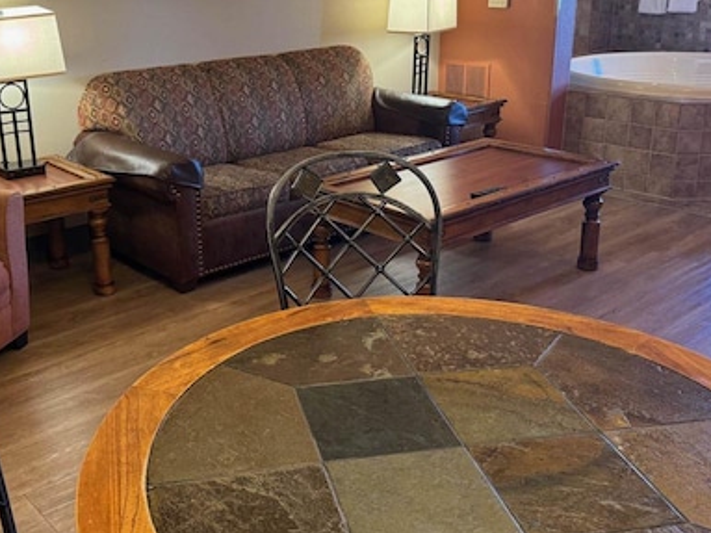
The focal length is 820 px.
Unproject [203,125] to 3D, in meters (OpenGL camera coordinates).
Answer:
(-0.77, 0.71, -4.08)

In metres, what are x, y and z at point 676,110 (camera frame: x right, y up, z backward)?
(1.87, 0.92, -4.97)

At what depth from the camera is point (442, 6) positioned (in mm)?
4940

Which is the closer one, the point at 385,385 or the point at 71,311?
the point at 385,385

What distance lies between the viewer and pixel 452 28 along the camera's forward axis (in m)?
5.21

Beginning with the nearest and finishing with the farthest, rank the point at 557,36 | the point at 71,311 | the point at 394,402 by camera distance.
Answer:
the point at 394,402, the point at 71,311, the point at 557,36

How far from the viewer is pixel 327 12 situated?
489 centimetres

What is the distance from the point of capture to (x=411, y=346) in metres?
1.66

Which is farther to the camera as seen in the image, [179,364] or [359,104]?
[359,104]

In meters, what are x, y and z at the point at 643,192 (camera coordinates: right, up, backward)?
(1.75, 0.46, -5.21)

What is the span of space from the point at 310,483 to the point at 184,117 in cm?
307

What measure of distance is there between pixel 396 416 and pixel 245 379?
0.94 ft

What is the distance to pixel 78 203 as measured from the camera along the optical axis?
3.39 meters

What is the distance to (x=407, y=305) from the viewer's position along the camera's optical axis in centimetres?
184

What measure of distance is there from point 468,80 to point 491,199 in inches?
98.5

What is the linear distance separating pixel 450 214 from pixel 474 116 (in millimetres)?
1960

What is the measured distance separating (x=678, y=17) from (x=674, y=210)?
2756mm

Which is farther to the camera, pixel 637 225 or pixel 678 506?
pixel 637 225

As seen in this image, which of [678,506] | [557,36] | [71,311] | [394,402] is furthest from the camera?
[557,36]

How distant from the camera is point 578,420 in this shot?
1415 mm

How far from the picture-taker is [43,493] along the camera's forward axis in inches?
91.5

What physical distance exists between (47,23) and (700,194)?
3831 mm

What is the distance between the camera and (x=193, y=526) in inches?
44.6
